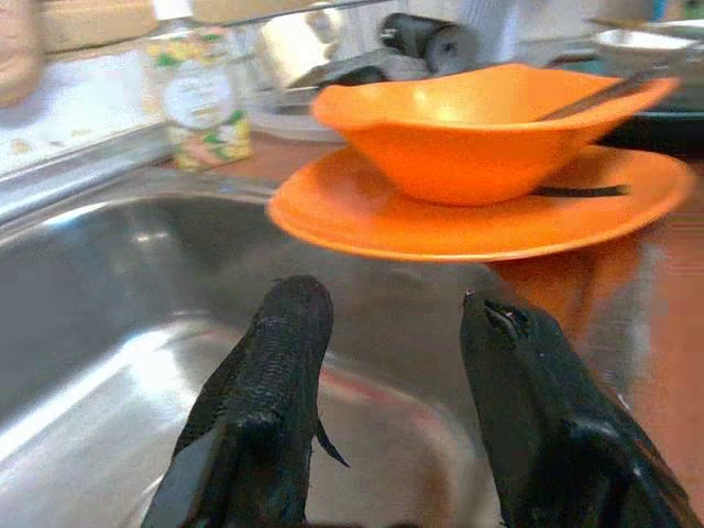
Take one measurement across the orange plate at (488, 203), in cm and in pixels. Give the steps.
Actual size ≈ 20.6 cm
Opposite edges: (270, 205), (680, 203)
Apparent size = √((680 - 270)² + (205 - 203)²) = 410 px
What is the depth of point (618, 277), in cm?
19.8
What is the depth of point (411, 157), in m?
0.220
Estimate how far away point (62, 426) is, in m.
0.366
